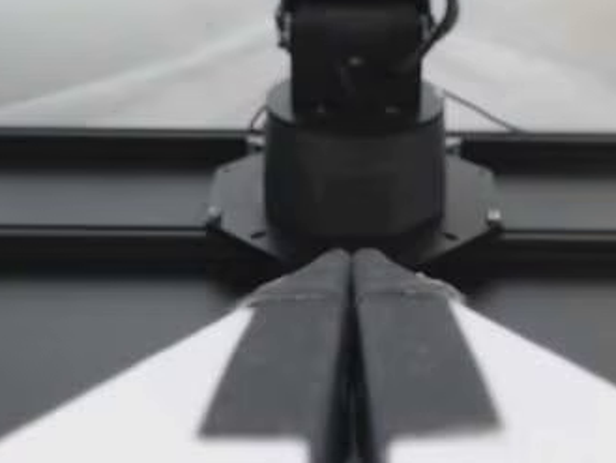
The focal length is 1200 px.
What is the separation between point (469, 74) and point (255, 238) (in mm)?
314

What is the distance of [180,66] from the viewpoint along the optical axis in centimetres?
101.2

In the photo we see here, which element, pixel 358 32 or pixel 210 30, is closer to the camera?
pixel 358 32

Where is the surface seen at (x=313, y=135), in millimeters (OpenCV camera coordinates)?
(3, -56, 702)

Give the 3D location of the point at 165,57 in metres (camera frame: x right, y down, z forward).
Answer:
(-0.119, -0.146, 1.009)

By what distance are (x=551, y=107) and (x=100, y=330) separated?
1.523 feet

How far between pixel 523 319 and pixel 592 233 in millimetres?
94

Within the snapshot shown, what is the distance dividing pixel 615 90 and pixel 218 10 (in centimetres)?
33.6

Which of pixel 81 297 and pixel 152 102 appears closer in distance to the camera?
pixel 81 297

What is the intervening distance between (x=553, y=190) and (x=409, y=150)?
192 mm

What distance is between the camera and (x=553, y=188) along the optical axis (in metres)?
0.86

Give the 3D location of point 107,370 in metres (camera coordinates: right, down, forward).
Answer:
(-0.111, 0.077, 0.673)

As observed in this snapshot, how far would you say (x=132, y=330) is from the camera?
2.323 feet

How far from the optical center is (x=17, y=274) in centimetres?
76.7

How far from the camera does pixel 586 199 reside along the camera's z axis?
2.779ft

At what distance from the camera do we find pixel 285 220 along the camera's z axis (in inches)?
29.62

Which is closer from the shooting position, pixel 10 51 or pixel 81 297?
pixel 81 297

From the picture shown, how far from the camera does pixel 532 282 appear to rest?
749 millimetres

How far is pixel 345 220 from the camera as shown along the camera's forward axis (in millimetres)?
723

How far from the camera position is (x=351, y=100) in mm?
700

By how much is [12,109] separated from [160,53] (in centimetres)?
13.9
